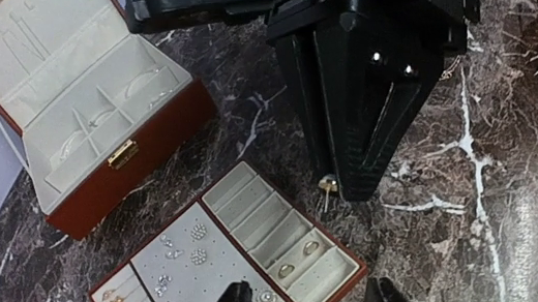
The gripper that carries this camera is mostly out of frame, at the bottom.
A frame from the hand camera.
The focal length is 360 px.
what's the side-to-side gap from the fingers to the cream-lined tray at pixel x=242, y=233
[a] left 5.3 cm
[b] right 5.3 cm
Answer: [a] left 5.3 cm
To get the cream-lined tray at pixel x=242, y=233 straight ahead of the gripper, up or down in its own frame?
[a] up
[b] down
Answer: [b] down
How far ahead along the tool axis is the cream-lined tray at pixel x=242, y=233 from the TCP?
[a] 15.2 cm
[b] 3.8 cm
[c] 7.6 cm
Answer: [a] 15.2 cm
